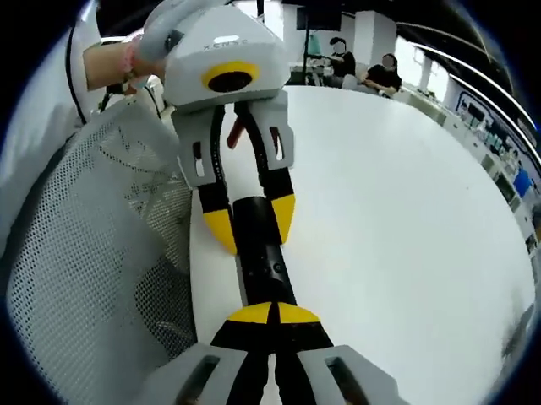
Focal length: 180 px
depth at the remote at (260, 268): 5.7 in
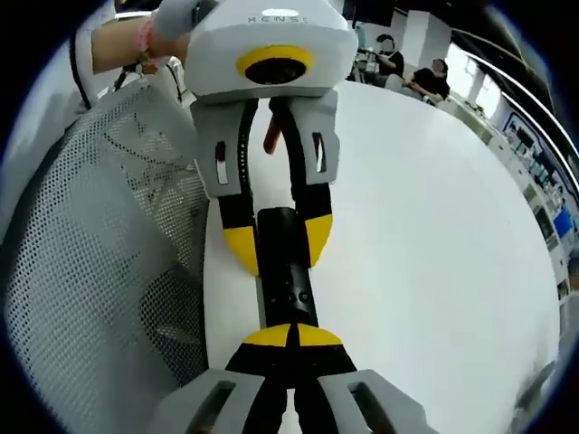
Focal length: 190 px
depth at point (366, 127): 12.4 in
